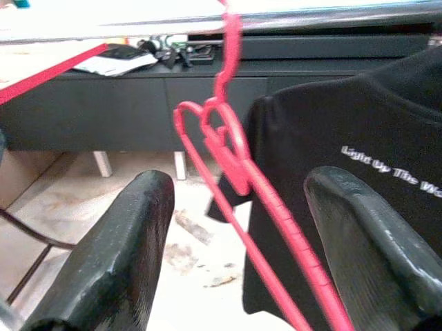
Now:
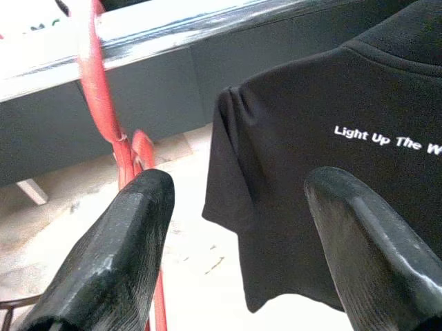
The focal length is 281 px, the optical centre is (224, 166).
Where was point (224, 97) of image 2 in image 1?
[257, 104]
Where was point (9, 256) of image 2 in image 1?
[65, 208]
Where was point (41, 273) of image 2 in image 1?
[82, 230]
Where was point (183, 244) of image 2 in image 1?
[203, 252]
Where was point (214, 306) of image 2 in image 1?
[209, 319]
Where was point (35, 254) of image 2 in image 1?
[84, 214]
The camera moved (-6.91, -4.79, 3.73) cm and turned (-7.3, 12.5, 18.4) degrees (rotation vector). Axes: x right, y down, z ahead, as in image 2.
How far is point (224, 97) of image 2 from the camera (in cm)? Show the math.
Same point in image 1: (257, 104)
Lens distortion: small
With the camera's turn undone = (257, 104) rotated by (7.3, -12.5, -18.4) degrees = (168, 67)
Parallax in x = 168 − 224 = -56 px
Pixels from centre = 168 − 224 = -56 px
Depth = (focal length × move right − pixels from centre × move ahead) / parallax = (281 × (-6.91) − (-56) × 3.73) / (-56) = (-1941.71 − (-208.88)) / (-56) = -1732.83 / (-56) = 30.9 cm
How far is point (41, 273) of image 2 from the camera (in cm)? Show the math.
Same point in image 1: (82, 230)
Lens distortion: small
With the camera's turn undone = (82, 230) rotated by (7.3, -12.5, -18.4) degrees = (28, 256)
Parallax in y = 256 − 273 = -17 px
Pixels from centre = 256 − 166 = 90 px
Depth = (focal length × move down − pixels from centre × move ahead) / parallax = (281 × (-4.79) − 90 × 3.73) / (-17) = (-1345.99 − 335.7) / (-17) = -1681.69 / (-17) = 98.9 cm
